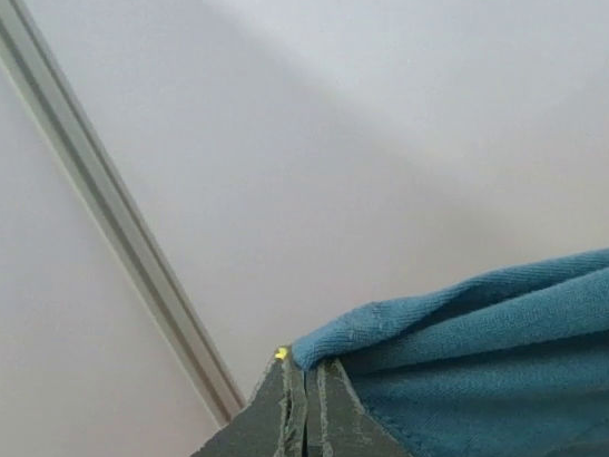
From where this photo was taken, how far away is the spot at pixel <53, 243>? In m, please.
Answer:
That's 0.629 m.
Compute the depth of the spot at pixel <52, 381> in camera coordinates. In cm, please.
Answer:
I'd say 58.5 cm.
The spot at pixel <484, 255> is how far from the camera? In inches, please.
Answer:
The depth is 27.5 in.
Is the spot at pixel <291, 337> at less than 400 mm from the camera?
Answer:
no
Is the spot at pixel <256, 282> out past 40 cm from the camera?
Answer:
yes
